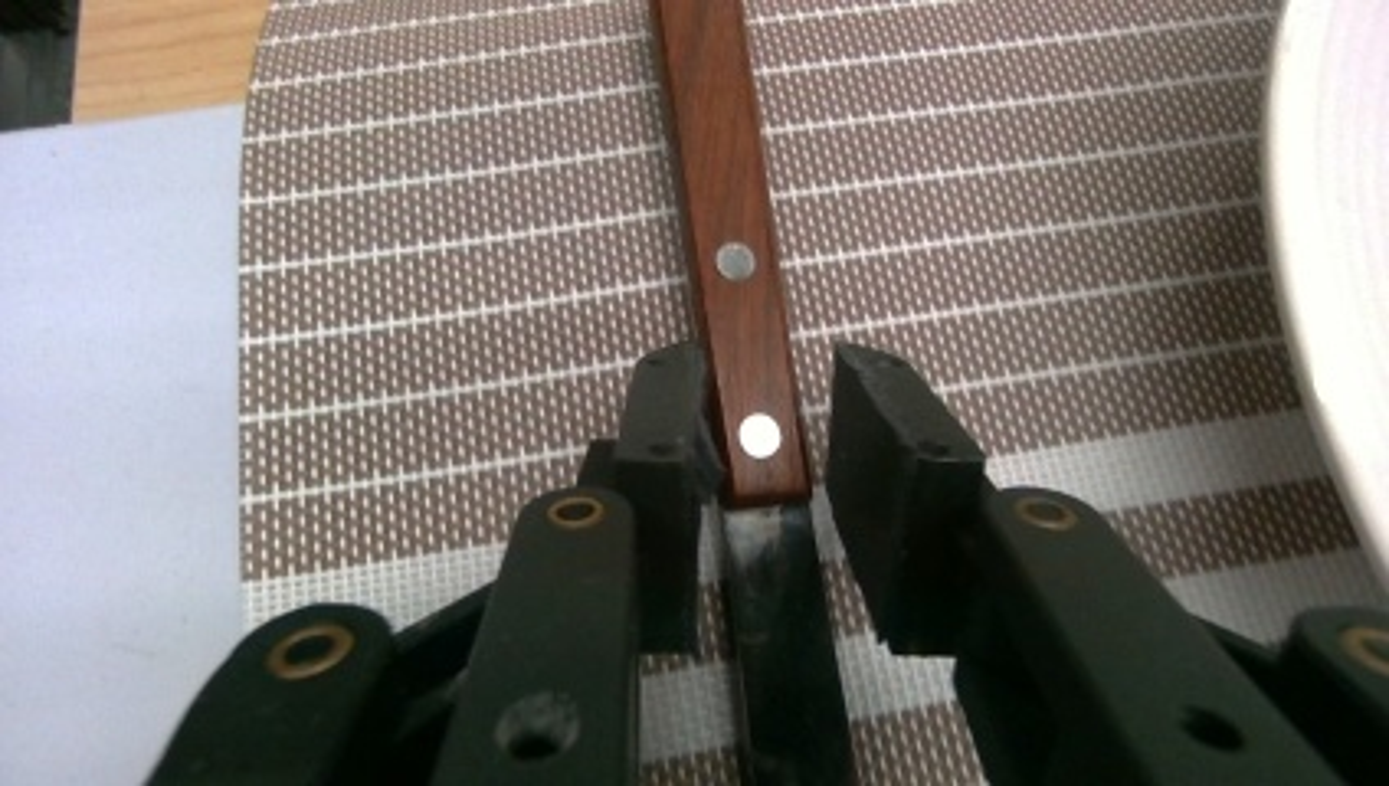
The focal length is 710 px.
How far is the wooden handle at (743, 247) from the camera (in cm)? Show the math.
True size ≈ 1.2 cm
Opposite edges: (690, 255), (774, 244)
Size in the image = √((774 - 690)² + (255 - 244)²) = 85 px
Depth = focal length · true size / size in the image = 710 · 1.2 / 85 = 10.0 cm
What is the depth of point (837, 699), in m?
0.087
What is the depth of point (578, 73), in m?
0.130
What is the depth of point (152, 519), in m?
0.108
